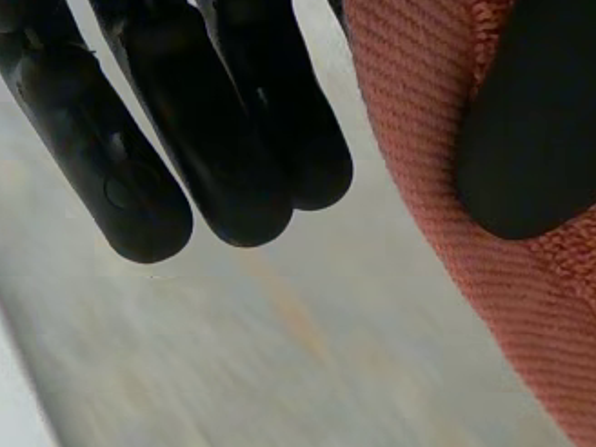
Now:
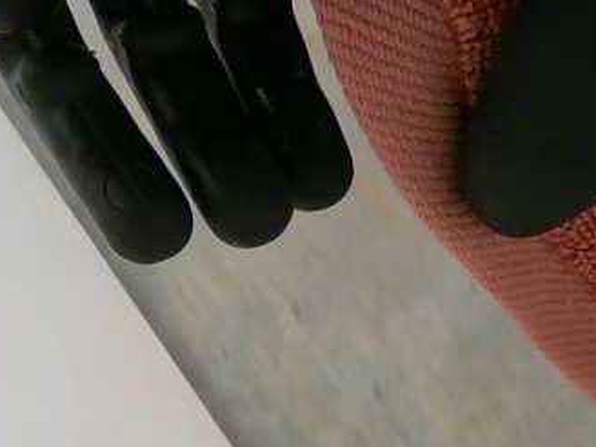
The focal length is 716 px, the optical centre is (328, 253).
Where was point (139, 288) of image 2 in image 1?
[50, 393]
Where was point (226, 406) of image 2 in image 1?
out of view
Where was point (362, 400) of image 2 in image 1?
out of view
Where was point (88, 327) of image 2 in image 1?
out of view
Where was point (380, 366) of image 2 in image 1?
out of view
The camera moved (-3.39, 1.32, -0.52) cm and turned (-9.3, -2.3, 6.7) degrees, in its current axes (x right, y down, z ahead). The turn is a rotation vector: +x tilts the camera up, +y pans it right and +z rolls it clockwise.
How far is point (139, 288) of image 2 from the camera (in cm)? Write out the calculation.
In image 1: (50, 393)
Lens distortion: small
Corrected for the turn = (50, 393) rotated by (9.3, 2.3, -6.7) degrees = (99, 303)
Disparity in x = 99 - 139 = -40 px
Pixels from centre = 99 - 328 = -229 px
Depth = (focal length · move right - pixels from centre · move ahead) / disparity = (716 · (-3.39) - (-229) · (-0.52)) / (-40) = (-2427.24 - 119.08) / (-40) = -2546.32 / (-40) = 63.7 cm
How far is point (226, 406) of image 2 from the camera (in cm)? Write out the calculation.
In image 1: out of view, so can't triangulate
Estimated depth ≈ 59.0 cm
